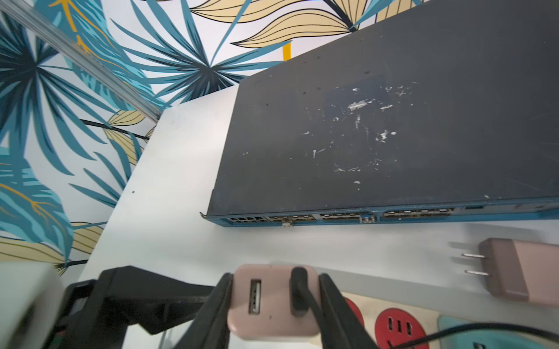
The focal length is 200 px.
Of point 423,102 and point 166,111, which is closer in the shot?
point 423,102

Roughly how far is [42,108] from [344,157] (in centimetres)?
69.5

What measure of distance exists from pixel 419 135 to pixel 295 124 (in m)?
0.155

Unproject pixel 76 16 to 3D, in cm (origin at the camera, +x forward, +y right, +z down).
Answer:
(45.1, -45.8, -33.3)

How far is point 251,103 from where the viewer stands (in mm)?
370

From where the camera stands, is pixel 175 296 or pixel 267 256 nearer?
pixel 175 296

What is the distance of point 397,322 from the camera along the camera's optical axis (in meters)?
0.162

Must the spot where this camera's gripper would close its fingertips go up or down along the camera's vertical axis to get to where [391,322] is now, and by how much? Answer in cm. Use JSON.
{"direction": "down", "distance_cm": 6.8}

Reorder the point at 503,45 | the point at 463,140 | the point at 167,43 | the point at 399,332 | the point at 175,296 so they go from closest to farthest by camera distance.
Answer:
1. the point at 175,296
2. the point at 399,332
3. the point at 463,140
4. the point at 503,45
5. the point at 167,43

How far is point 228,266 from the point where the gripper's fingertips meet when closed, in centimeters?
22.1

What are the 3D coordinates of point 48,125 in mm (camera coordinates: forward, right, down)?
(476, -551, -104)

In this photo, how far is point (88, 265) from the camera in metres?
0.455

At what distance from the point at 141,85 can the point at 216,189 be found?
51.2 cm

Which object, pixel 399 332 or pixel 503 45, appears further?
pixel 503 45

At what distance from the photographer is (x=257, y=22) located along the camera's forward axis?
1.322 ft

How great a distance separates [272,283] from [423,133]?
215 mm

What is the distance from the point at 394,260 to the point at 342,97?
7.91 inches

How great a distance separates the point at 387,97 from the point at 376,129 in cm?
4.7

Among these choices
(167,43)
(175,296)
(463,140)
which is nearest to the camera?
(175,296)

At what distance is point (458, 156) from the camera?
7.21 inches

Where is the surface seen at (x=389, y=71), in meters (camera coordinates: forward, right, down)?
(0.262, 0.153, -0.125)

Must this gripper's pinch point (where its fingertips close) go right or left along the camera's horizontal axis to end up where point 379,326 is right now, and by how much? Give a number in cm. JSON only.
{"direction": "right", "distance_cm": 8.8}

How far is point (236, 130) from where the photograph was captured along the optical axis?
0.353m

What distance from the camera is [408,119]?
221 millimetres

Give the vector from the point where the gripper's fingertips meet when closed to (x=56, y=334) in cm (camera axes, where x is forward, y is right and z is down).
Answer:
(1.0, -11.7, 3.1)

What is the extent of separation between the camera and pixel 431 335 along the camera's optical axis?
14.5 cm

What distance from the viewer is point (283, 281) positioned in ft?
0.286
